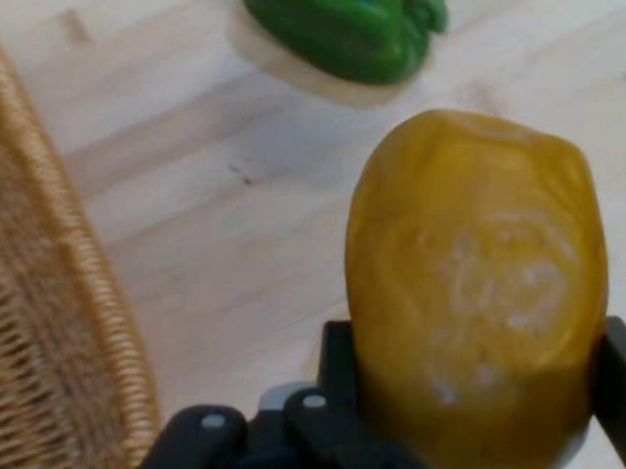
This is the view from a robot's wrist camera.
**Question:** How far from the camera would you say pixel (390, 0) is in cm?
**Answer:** 31.2

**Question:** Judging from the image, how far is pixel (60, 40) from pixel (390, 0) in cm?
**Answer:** 16.4

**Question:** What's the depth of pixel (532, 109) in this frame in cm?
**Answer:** 35.0

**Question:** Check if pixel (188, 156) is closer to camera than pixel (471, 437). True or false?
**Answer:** False.

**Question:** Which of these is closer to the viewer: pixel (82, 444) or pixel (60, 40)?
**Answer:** pixel (82, 444)

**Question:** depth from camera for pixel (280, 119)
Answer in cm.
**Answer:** 36.2

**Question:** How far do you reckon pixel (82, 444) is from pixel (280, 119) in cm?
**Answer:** 15.1

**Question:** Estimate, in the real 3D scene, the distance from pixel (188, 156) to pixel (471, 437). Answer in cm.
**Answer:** 23.5

